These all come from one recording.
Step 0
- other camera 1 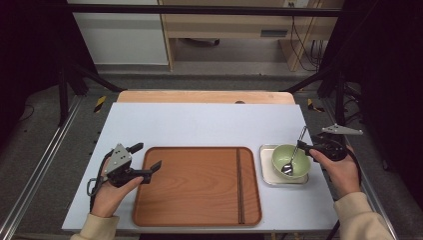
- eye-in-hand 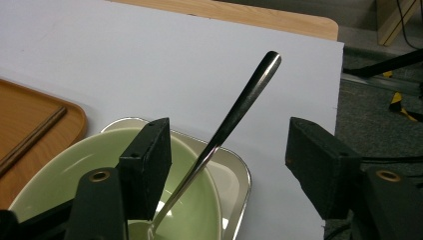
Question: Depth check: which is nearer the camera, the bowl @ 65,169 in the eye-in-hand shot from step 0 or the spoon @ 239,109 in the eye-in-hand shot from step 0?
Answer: The nearer one is the spoon.

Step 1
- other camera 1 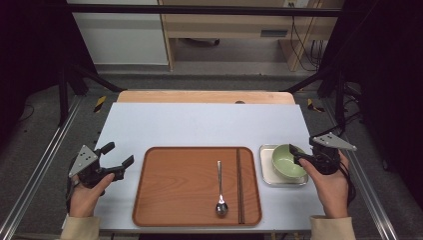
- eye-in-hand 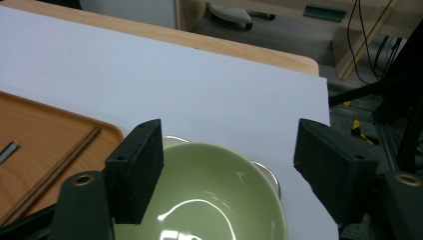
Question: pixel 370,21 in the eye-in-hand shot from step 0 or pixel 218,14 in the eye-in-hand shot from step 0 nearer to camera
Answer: Pixel 218,14 in the eye-in-hand shot from step 0, it seems.

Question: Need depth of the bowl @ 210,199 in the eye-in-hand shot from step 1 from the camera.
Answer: That's 20.4 cm.

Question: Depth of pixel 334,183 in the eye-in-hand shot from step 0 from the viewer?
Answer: Pixel 334,183 in the eye-in-hand shot from step 0 sits about 6.8 cm away.

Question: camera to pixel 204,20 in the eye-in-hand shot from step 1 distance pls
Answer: That's 186.1 cm.

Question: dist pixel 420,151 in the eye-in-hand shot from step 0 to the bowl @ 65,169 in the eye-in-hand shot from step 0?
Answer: roughly 116.7 cm

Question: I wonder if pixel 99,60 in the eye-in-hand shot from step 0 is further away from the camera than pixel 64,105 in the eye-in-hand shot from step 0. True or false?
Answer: true

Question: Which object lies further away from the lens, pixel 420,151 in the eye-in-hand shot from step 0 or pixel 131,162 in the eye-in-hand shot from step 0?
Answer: Pixel 420,151 in the eye-in-hand shot from step 0, by depth.

